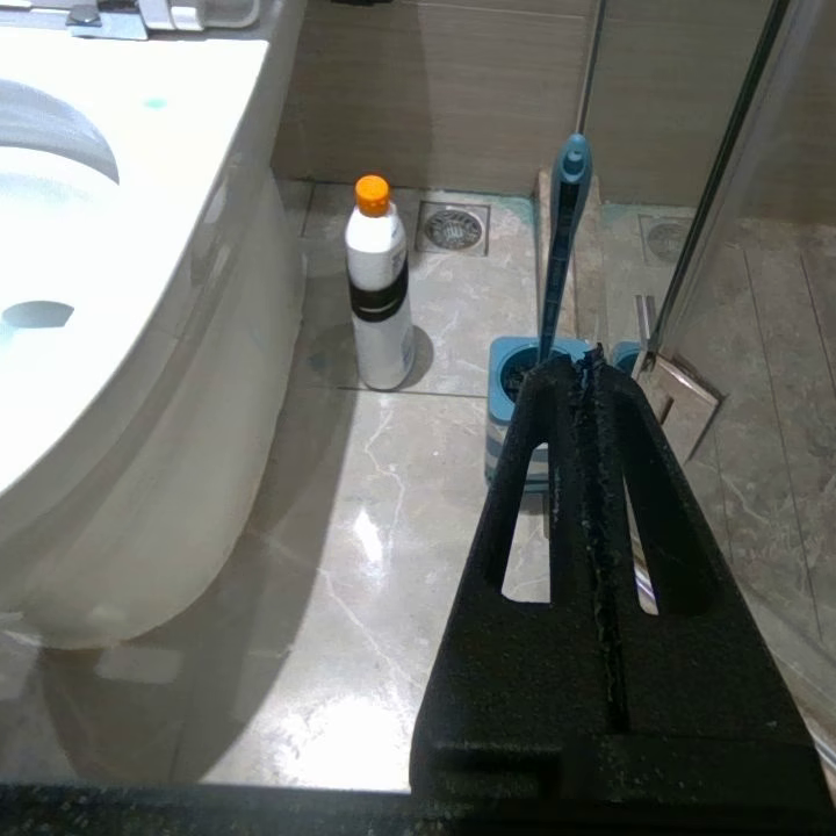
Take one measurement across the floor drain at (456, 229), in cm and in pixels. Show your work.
True size ≈ 7.5 cm
Endpoints: (424, 229), (482, 229)
Size in pixels = 482 - 424 = 58 px
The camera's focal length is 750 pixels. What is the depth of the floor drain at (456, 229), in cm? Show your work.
Distance from the camera = focal length · true size / size in pixels = 750 · 7.5 / 58 = 97.0 cm
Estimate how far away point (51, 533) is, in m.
0.413
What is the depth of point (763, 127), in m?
0.356
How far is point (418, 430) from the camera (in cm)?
81.4
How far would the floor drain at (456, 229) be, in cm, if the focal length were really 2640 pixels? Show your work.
Distance from the camera = focal length · true size / size in pixels = 2640 · 7.5 / 58 = 341.4 cm
